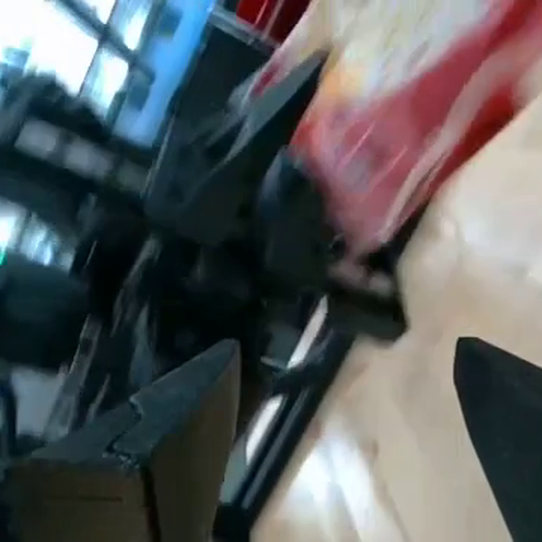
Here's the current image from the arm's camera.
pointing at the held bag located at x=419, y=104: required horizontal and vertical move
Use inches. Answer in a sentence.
Go 0.8 inches right and 2.1 inches up.
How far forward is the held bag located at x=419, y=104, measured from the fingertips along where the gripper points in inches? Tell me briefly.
Approximately 1.6 inches.
